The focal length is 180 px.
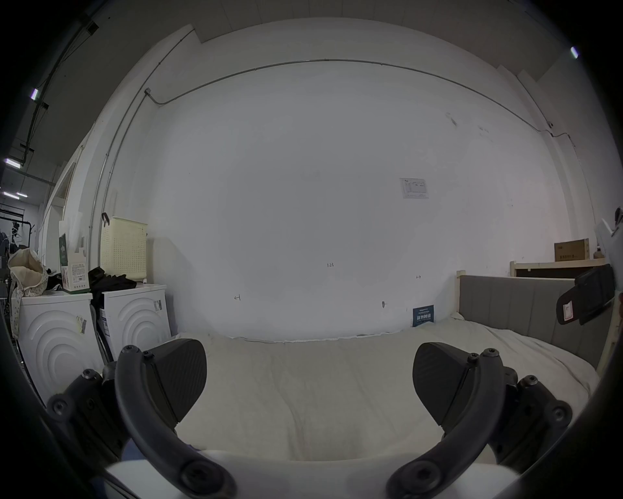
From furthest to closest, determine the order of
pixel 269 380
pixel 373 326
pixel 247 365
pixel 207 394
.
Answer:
pixel 373 326
pixel 247 365
pixel 269 380
pixel 207 394

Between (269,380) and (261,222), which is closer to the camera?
(269,380)

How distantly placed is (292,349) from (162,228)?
145.8cm

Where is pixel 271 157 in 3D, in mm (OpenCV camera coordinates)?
(-302, -694, 1250)

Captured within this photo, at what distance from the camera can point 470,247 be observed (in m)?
1.126

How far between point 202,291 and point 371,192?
1.411 metres

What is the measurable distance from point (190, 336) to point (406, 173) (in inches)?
75.38

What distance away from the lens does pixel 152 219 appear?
1290mm

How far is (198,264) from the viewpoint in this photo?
1.226m

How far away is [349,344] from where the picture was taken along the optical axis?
0.943m

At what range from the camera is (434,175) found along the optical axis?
1.185m

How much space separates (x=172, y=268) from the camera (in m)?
1.240

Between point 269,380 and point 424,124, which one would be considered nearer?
point 269,380

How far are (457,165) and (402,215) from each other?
81.4 centimetres

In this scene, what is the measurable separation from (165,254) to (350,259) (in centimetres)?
149.7

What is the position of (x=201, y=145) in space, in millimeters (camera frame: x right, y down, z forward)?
(-998, -945, 1302)

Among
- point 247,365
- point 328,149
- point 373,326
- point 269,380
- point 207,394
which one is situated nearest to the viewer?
point 207,394

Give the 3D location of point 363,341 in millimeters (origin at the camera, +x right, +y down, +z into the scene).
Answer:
(299, 531, 969)

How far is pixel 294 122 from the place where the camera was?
4.151 ft

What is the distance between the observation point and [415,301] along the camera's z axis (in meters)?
1.124

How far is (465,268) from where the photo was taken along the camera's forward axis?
3.661 feet

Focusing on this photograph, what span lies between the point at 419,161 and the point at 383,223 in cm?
63.8

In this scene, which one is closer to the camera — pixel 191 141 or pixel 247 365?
pixel 247 365
